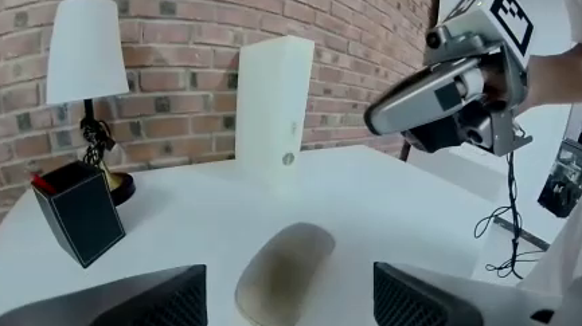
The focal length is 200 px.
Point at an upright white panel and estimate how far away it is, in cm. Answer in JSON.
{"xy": [273, 103], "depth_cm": 38.7}
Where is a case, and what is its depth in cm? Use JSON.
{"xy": [284, 277], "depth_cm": 20.4}
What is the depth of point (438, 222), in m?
0.41
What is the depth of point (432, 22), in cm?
101.7
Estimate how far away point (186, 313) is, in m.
0.07
